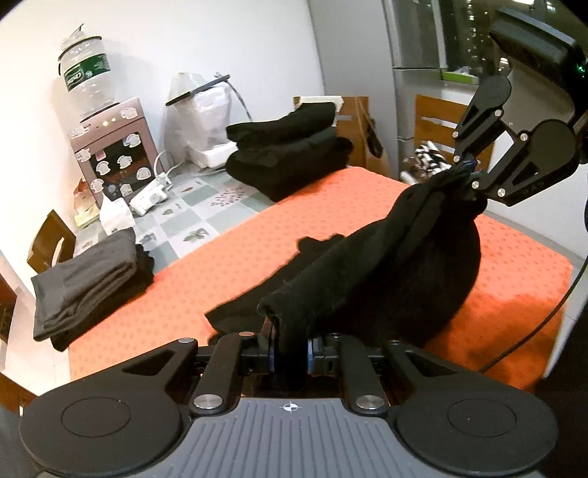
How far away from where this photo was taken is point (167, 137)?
97.2cm

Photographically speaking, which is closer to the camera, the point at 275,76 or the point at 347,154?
the point at 347,154

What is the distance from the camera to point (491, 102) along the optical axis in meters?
0.17

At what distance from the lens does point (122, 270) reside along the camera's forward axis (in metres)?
0.42

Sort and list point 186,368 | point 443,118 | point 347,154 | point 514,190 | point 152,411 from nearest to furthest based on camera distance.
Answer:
point 152,411 < point 186,368 < point 514,190 < point 347,154 < point 443,118

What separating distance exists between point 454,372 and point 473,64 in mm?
1964

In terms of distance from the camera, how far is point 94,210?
82.1cm

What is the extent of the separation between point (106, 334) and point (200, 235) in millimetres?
294

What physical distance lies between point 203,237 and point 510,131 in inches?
22.23

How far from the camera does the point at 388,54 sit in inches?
39.23

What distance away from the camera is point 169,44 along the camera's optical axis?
82.1 centimetres

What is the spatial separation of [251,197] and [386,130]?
99.9 centimetres

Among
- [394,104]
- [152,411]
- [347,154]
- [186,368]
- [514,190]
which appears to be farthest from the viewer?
[394,104]

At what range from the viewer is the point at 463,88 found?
4.014 ft

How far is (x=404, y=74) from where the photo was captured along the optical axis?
103.3 centimetres

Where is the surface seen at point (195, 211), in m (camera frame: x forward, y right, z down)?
(0.690, -0.247, -0.122)

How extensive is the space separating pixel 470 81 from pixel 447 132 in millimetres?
725

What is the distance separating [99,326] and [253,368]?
1.566 ft

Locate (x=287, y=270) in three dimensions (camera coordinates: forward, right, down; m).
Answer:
(0.411, -0.004, 0.018)

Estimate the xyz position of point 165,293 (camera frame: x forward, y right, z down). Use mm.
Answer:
(456, -222, 63)

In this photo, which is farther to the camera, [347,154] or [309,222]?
[347,154]

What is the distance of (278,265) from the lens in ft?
1.51
